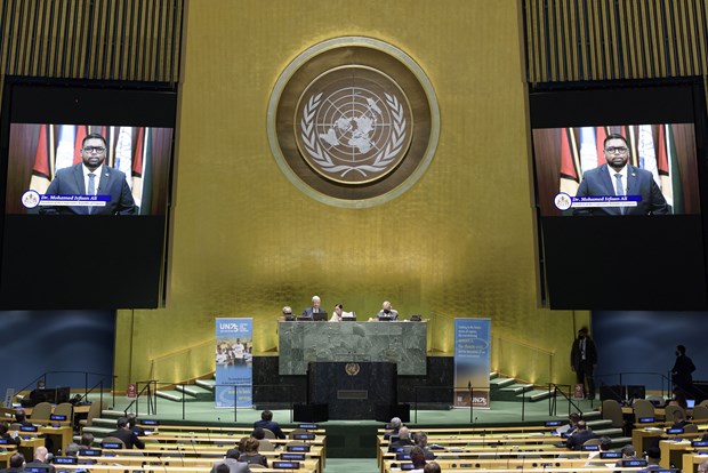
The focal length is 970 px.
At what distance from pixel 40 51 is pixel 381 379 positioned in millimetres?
9016

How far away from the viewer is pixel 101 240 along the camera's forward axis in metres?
17.5

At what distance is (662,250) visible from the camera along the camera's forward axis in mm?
17156

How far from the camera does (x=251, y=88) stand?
771 inches

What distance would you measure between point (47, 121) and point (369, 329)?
7.00 metres

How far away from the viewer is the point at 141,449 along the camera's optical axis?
38.9ft

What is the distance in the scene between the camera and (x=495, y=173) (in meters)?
19.5

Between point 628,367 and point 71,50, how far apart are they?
41.2 ft

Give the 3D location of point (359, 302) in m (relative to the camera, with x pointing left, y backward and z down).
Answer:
(-0.10, -19.50, 1.32)

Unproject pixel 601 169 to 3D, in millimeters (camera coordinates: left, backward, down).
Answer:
(-4440, -17453, -1200)

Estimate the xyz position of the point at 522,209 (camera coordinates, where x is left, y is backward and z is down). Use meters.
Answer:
(-3.35, -19.34, -0.53)

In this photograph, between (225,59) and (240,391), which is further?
(225,59)

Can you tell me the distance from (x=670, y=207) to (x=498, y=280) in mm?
3726

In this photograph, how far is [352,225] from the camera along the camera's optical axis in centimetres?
1964

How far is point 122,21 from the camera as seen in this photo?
1852cm

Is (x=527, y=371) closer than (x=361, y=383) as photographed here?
No

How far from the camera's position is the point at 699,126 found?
57.3ft

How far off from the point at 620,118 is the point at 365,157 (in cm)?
515

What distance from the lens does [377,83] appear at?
64.9 ft

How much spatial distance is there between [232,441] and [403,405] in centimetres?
361

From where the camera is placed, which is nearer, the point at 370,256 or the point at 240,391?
the point at 240,391
